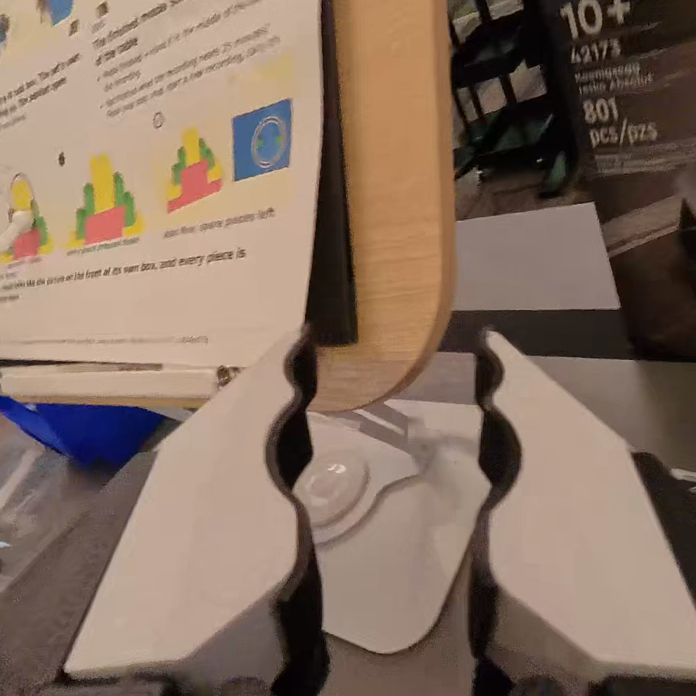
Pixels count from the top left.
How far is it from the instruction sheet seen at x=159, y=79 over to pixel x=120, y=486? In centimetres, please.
20.8

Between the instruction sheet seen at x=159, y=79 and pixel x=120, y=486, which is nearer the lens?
pixel x=120, y=486

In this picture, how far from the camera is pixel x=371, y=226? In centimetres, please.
18.8

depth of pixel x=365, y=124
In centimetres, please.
18.7

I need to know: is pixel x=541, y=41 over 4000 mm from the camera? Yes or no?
No.

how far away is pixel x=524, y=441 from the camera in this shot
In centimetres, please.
9.1

